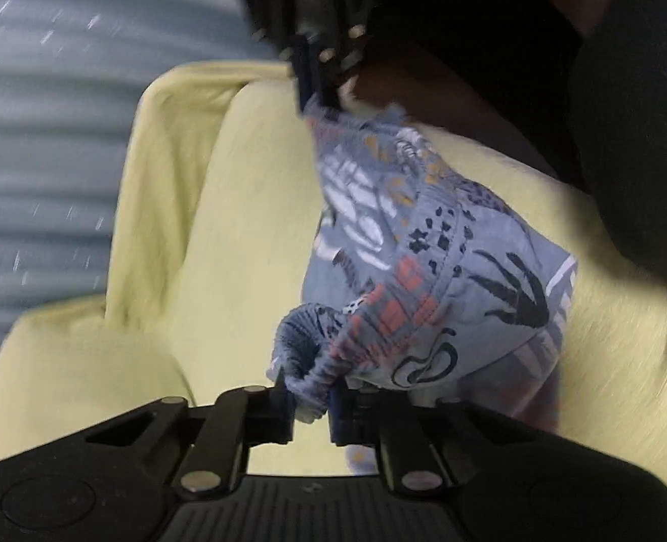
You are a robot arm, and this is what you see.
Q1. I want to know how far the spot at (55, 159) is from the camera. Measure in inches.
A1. 30.3

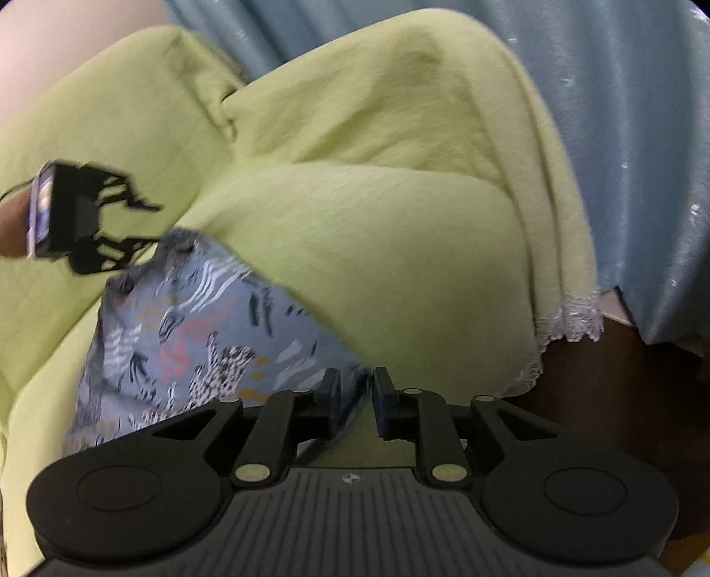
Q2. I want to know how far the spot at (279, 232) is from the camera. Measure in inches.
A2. 12.6

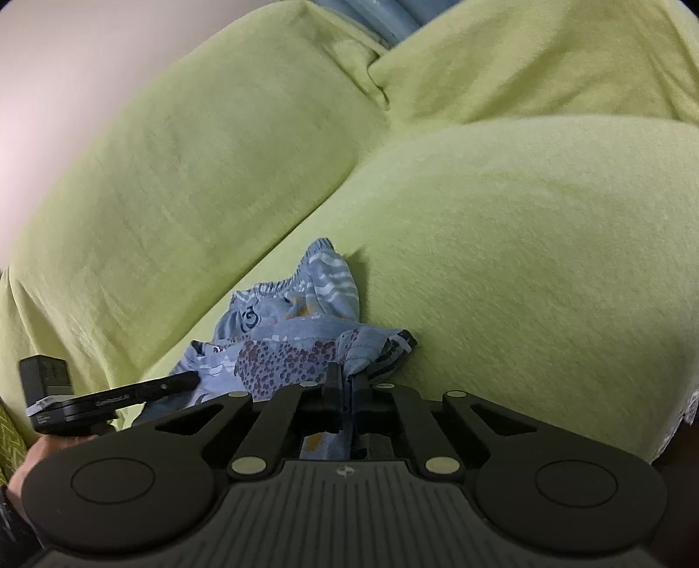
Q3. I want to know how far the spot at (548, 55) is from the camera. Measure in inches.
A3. 9.4

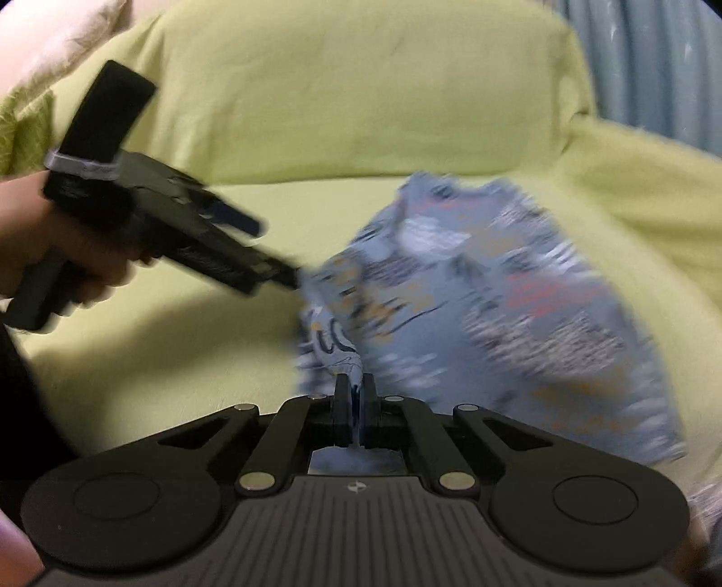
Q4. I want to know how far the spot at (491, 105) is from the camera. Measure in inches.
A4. 21.0

